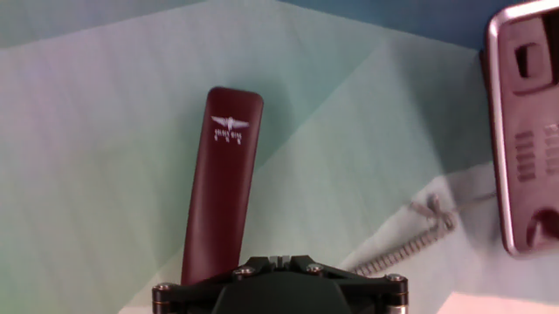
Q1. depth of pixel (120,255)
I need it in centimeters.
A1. Close to 24.6 cm.

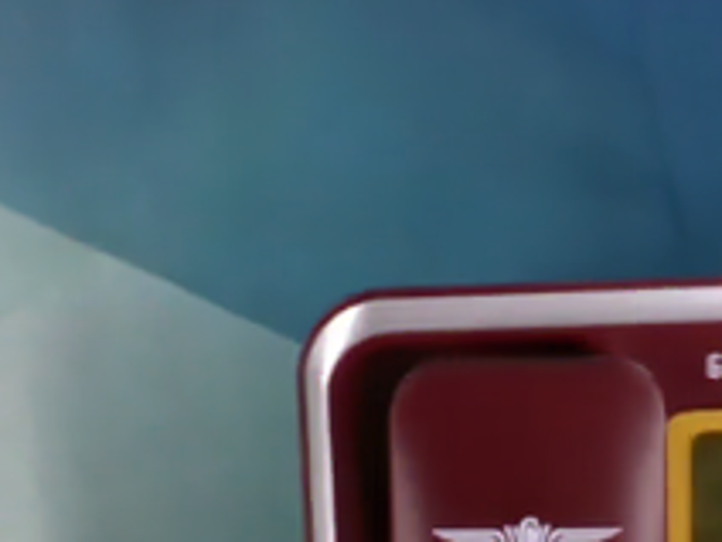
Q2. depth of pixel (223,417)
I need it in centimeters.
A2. Close to 35.3 cm.

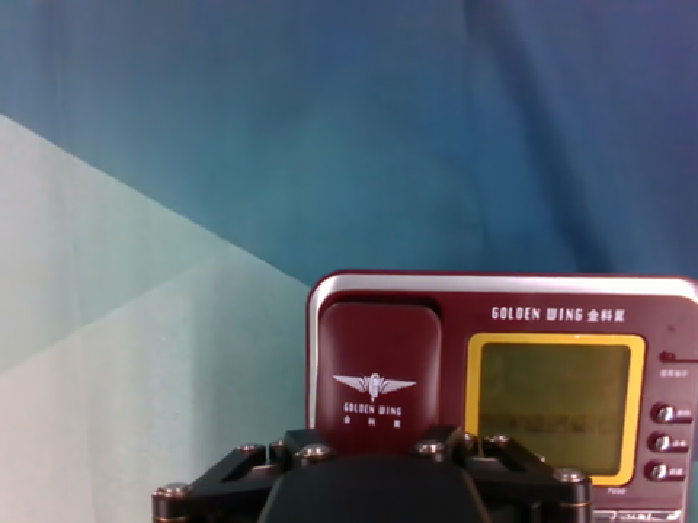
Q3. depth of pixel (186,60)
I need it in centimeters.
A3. Close to 34.8 cm.

